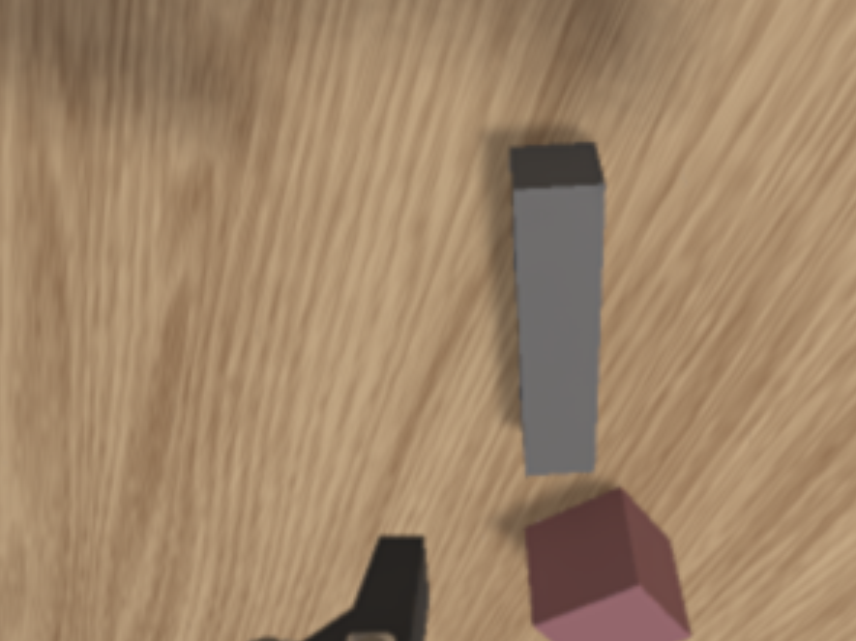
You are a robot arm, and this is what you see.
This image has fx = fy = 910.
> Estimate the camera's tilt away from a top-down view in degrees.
~41°
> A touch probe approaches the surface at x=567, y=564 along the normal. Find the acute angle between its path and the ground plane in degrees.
~0°
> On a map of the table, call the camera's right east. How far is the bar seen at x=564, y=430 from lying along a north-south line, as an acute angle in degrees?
~7°
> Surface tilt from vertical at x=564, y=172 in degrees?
~1°
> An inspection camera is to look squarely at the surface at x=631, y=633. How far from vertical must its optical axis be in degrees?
~0°
